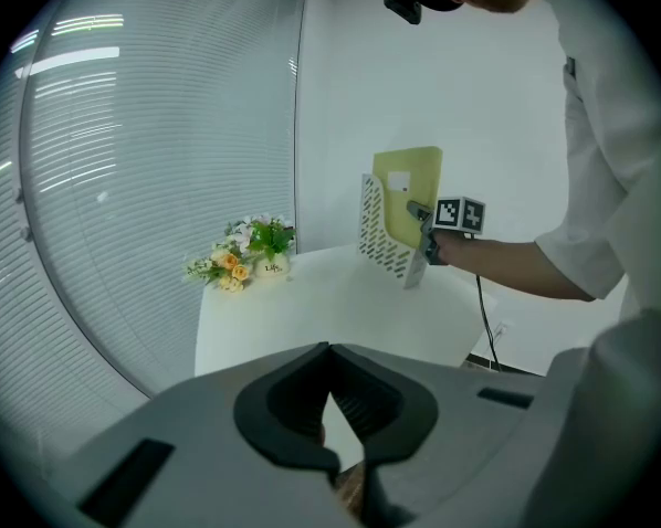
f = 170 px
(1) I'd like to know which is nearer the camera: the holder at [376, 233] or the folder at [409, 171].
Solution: The folder sits closer.
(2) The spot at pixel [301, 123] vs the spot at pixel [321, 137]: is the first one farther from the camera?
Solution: No
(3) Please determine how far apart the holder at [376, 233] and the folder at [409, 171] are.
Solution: Around 0.222m.
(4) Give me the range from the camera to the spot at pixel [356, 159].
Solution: The depth is 0.897m.
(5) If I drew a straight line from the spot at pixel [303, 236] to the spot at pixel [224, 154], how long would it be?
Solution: Estimated: 0.628m.
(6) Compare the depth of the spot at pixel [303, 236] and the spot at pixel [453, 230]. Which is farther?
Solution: The spot at pixel [303, 236] is further.
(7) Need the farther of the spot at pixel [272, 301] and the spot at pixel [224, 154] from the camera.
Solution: I'd go with the spot at pixel [224, 154].
